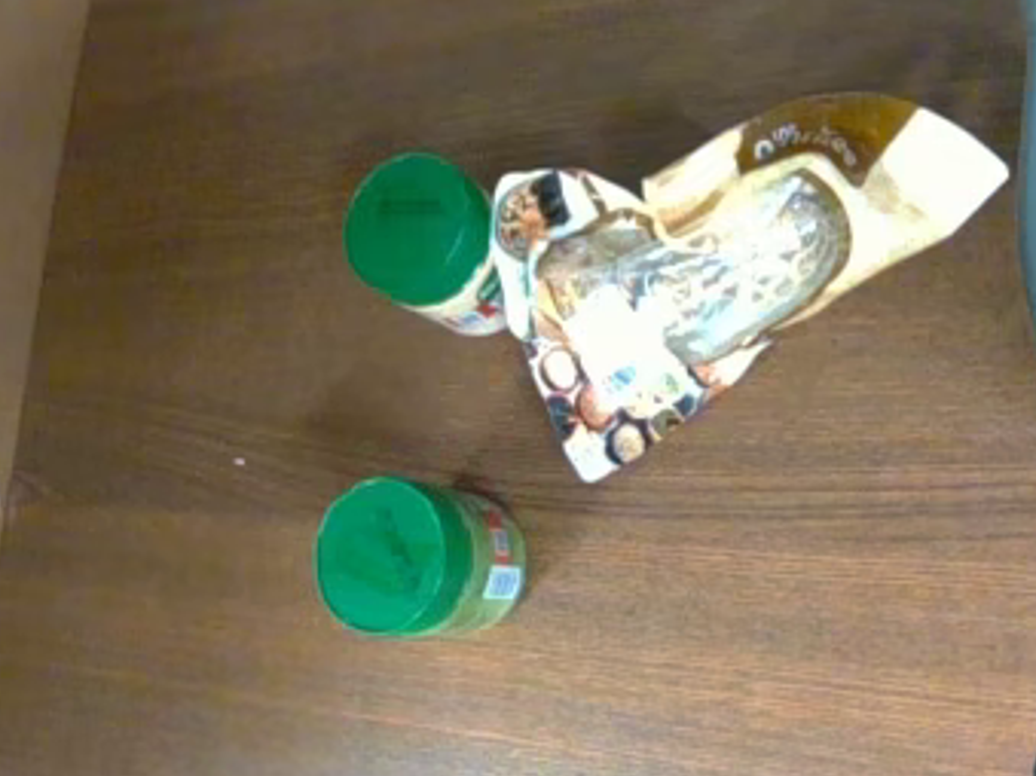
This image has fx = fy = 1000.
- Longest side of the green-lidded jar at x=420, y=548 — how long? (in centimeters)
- Around 9 cm, longest side.
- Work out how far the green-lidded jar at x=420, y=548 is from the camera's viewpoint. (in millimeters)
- Its depth is about 411 mm.
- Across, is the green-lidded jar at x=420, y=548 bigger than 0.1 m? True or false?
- False.
